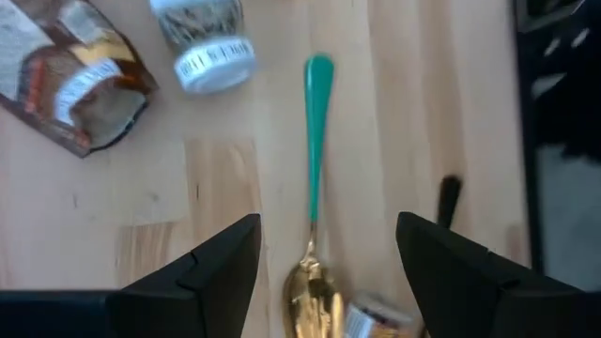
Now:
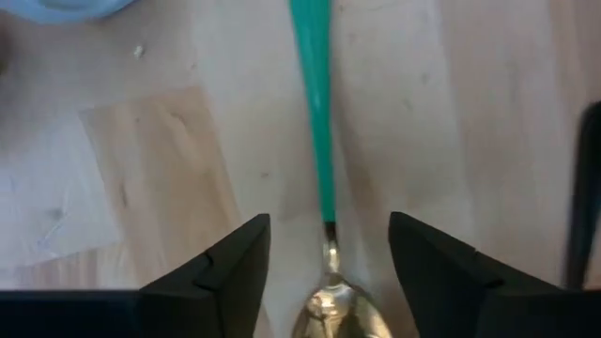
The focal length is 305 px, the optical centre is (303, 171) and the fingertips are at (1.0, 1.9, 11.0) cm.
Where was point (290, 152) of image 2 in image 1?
[295, 180]
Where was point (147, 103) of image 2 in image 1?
[223, 141]
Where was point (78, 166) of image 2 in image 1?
[174, 170]
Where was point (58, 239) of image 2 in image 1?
[152, 213]
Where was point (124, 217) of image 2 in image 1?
[195, 204]
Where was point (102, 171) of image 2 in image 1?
[188, 175]
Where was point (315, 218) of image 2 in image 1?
[304, 219]
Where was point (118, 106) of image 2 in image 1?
[206, 140]
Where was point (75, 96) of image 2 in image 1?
[184, 130]
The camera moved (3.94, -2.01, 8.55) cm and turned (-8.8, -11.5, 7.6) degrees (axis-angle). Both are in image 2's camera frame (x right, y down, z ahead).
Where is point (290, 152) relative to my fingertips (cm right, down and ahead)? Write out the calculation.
In image 1: (295, 180)
Lens distortion: small
Without the rotation = (295, 180) rotated by (8.8, 11.5, -7.6) degrees = (355, 130)
Shift in x = 355 - 290 = 65 px
Pixels from centre = 355 - 303 = 52 px
Depth = (focal length · move right - pixels from centre · move ahead) / shift = (305 · 3.94 - 52 · 8.55) / 65 = (1201.7 - 444.6) / 65 = 757.1 / 65 = 11.6 cm
Right of the camera = (x - centre x) · depth / focal length = (290 - 303) · 11.6 / 305 = -0.5 cm
Down from the camera = (y - centre y) · depth / focal length = (152 - 171) · 11.6 / 305 = -0.7 cm
From the fingertips = (right, down, depth) - fingertips = (-0.5, -0.7, 11.6) - (1.0, 1.9, 11.0) = (-1.5, -2.6, 0.6) cm
Between the fingers? no
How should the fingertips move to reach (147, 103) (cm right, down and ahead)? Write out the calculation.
In image 1: (223, 141)
Lens distortion: small
Without the rotation = (223, 141) rotated by (8.8, 11.5, -7.6) degrees = (278, 101)
Shift in x = 278 - 147 = 131 px
Pixels from centre = 278 - 303 = -25 px
Depth = (focal length · move right - pixels from centre · move ahead) / shift = (305 · 3.94 - (-25) · 8.55) / 131 = (1201.7 - (-213.75)) / 131 = 1415.45 / 131 = 10.8 cm
Right of the camera = (x - centre x) · depth / focal length = (147 - 303) · 10.8 / 305 = -5.5 cm
Down from the camera = (y - centre y) · depth / focal length = (103 - 171) · 10.8 / 305 = -2.4 cm
From the fingertips = (right, down, depth) - fingertips = (-5.5, -2.4, 10.8) - (1.0, 1.9, 11.0) = (-6.5, -4.3, -0.2) cm
Between the fingers? no
